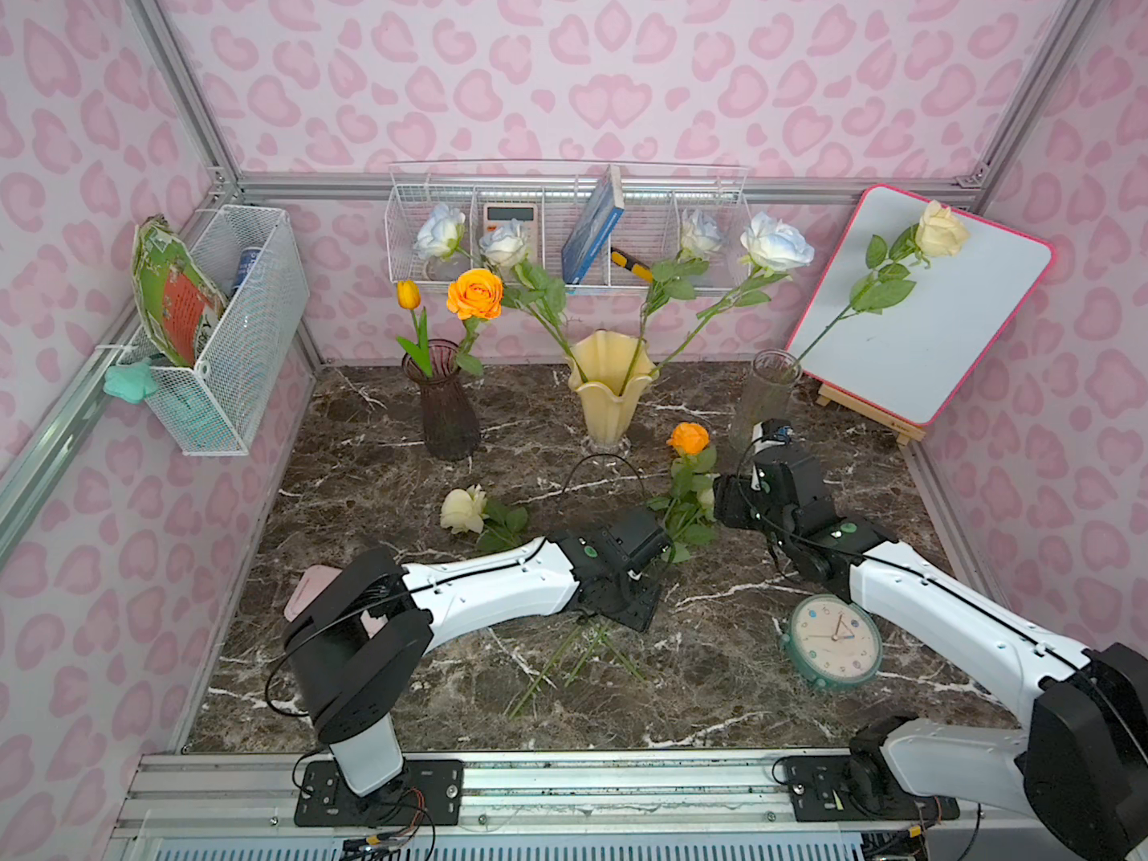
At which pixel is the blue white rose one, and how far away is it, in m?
(440, 236), 0.805 m
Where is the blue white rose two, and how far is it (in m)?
(699, 235), 0.838 m
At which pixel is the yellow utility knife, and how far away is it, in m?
(637, 269), 0.992 m
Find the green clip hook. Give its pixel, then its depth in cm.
(132, 383), 63.5 cm
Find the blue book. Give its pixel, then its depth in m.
(598, 218), 0.896 m
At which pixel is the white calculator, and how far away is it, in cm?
(496, 214), 96.9 cm
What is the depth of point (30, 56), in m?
0.630
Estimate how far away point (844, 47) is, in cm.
83.6
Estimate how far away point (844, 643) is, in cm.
83.7
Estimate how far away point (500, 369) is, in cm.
123.3
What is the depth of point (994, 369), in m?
0.986
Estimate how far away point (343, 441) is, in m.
1.112
